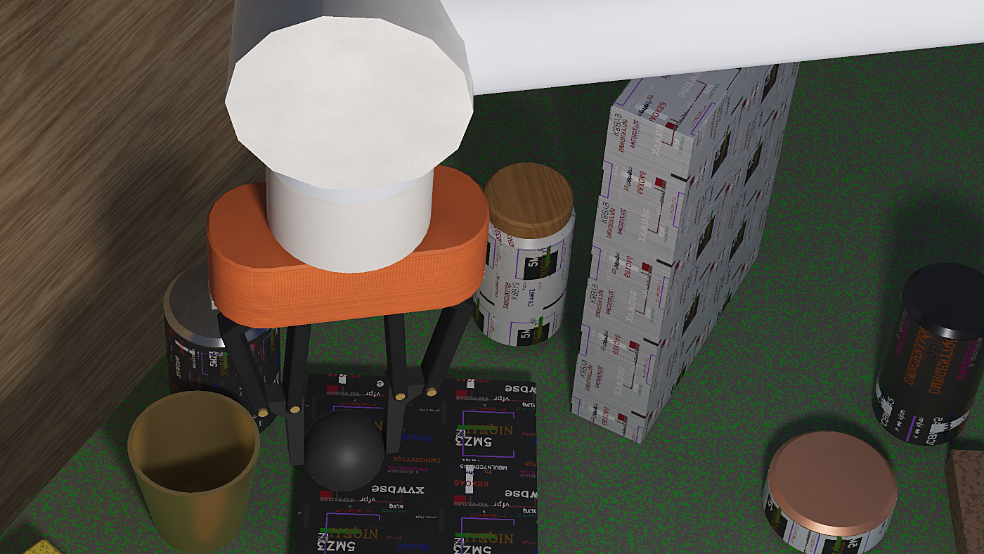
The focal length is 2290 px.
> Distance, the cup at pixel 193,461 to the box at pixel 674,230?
1 ft.
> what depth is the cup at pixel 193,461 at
5 ft.
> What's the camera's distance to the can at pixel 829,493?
5 ft.
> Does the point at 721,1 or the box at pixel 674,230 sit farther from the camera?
The box at pixel 674,230.
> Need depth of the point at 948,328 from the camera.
5 ft.
